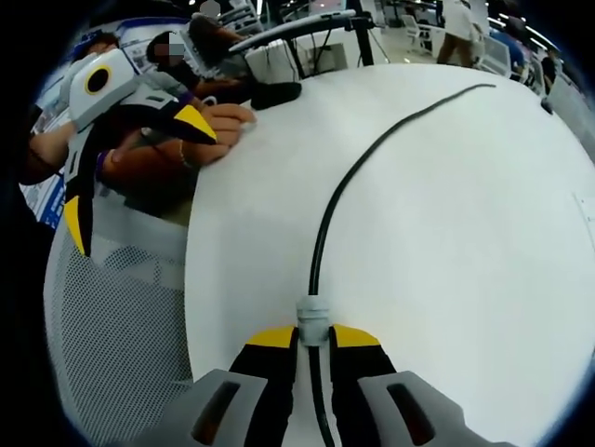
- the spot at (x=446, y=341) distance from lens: 0.095 m
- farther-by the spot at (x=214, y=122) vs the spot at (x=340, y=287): 0.084 m
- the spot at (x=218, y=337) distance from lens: 0.139 m
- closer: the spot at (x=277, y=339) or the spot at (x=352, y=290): The spot at (x=277, y=339)
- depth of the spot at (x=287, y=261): 0.157 m
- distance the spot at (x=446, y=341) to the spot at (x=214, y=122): 0.344 m
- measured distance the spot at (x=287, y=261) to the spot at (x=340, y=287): 0.047 m
